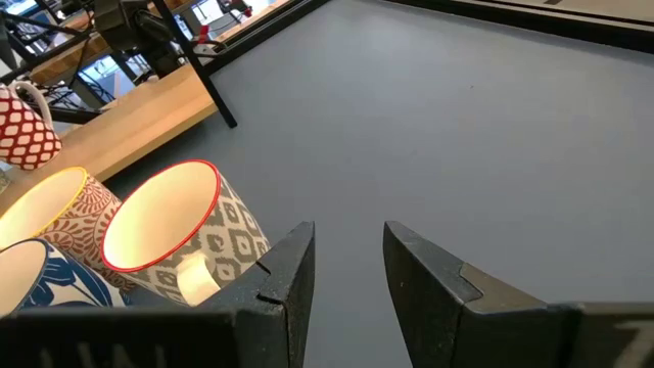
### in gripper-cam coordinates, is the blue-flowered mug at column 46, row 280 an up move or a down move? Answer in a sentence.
It's down.

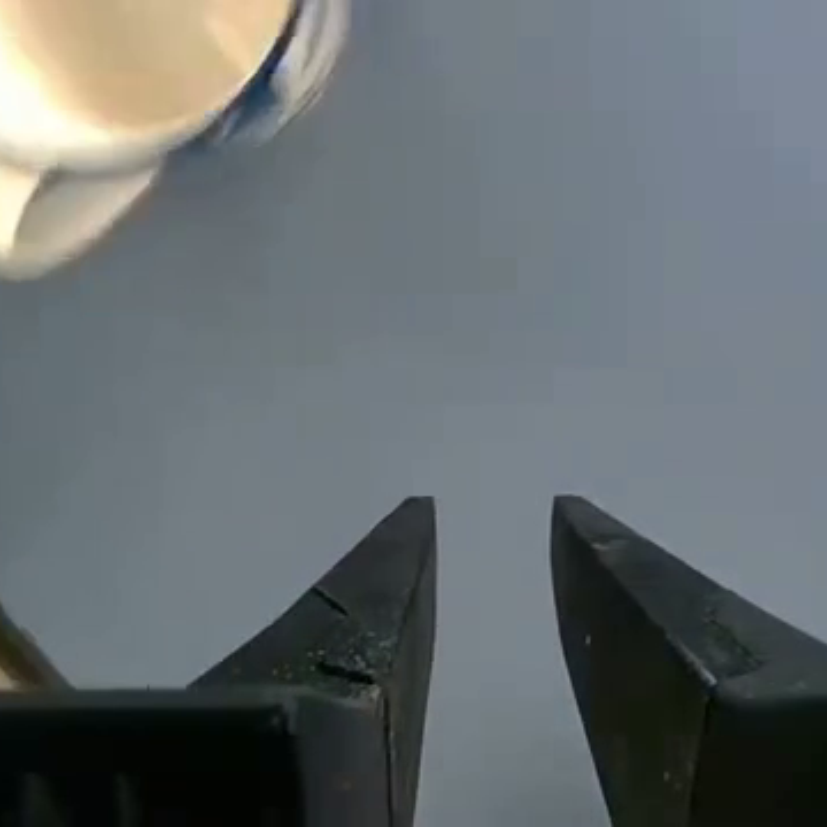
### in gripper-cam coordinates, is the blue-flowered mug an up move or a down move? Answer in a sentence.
It's up.

